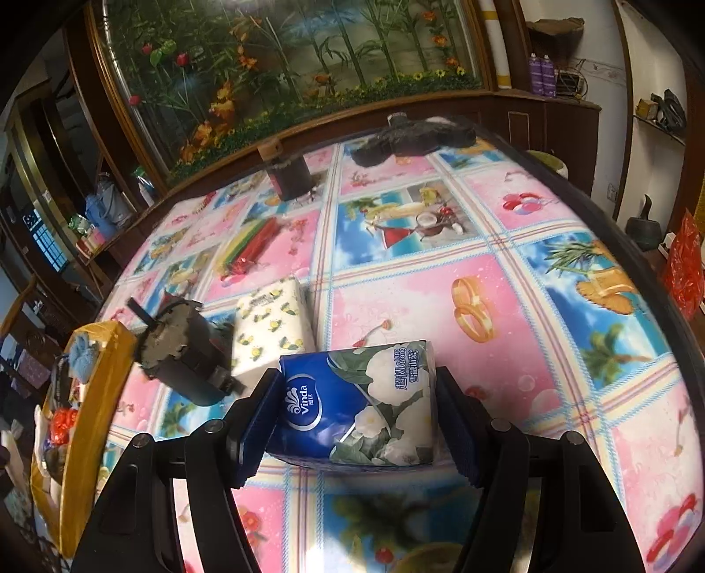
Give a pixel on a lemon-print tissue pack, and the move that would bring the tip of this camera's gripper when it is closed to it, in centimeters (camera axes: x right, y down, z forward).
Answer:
(270,326), offset (-5.6, -2.1, 3.8)

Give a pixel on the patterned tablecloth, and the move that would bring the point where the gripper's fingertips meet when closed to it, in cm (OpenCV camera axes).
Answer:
(506, 247), offset (11.6, -8.0, 5.8)

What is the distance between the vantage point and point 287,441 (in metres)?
0.094

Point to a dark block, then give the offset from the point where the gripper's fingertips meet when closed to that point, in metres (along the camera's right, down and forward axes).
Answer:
(292,176), offset (-0.090, -0.212, 0.214)

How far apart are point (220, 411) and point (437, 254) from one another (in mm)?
202

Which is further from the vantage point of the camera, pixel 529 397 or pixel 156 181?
pixel 156 181

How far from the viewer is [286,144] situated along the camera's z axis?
1.064 meters

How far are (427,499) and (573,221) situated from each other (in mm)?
247

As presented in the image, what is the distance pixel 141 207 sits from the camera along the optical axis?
1192mm

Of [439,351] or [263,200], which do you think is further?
[263,200]

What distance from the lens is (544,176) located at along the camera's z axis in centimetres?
23.7

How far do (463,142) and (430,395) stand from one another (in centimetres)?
39.3

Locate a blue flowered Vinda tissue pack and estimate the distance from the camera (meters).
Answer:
[357, 406], 0.096 meters

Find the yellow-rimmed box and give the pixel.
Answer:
(94, 397)

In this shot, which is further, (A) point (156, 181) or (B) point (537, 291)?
(A) point (156, 181)

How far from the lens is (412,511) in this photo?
0.324 feet

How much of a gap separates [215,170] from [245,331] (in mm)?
1332

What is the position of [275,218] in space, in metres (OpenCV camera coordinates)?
(-0.095, -0.098, 0.298)

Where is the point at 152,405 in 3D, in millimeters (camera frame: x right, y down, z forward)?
(-186, 93, 183)

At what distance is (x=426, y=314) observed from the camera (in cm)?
17.3

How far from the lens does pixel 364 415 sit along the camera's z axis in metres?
0.094

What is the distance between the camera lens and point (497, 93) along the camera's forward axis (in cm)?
83.6
